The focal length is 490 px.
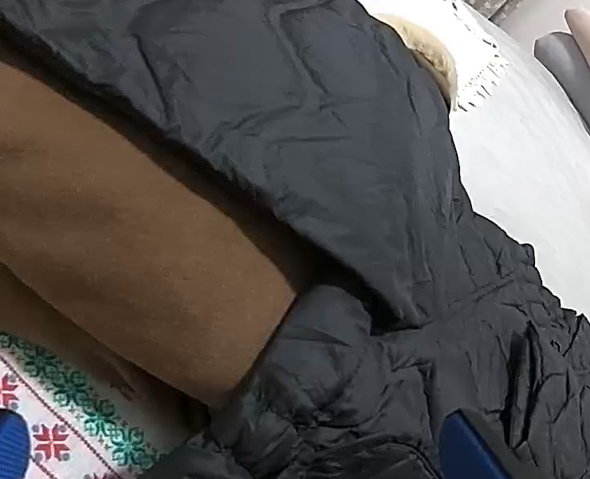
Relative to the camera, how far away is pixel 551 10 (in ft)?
7.551

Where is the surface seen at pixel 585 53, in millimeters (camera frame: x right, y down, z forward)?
(1096, -710, 1520)

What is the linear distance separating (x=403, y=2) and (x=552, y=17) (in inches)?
74.66

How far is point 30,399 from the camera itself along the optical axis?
0.176 m

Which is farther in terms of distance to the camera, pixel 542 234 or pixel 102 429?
pixel 542 234

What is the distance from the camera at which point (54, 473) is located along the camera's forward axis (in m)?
0.166

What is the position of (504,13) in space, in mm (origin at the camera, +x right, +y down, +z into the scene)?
(1252, -1338, 2506)

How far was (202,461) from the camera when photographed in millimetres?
148

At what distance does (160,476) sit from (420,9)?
1169 millimetres

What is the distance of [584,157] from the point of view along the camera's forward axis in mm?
1245

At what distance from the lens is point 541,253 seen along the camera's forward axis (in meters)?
0.725

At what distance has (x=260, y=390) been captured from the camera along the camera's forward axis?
0.161 meters

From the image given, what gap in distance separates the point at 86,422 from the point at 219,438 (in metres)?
0.071

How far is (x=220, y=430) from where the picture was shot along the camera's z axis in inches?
6.07

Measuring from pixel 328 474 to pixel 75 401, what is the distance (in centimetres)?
11.0

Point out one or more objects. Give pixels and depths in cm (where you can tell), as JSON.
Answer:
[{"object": "grey bed", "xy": [572, 221], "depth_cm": 89.4}, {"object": "large dark quilted jacket", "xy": [221, 38]}]
